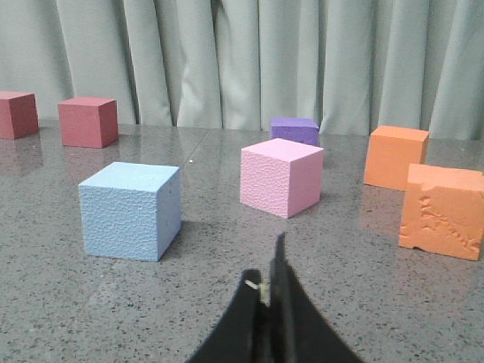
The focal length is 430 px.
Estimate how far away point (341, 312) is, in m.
0.286
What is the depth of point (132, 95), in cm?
76.3
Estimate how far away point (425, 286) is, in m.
0.321
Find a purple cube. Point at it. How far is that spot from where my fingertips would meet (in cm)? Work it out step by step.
Where the fingertips would meet: pixel (272, 301), depth ≈ 11.7 cm
Purple cube: pixel (302, 130), depth ≈ 54.7 cm
Ahead = object depth - fingertip depth = 54.7 - 11.7 = 43.0 cm
Right of the fingertips ≈ 4.9 cm
Down from the fingertips ≈ -9.6 cm
Distance = √(ahead² + right² + down²) = √(43.0² + 4.9² + (-9.6)²) = 44.3 cm
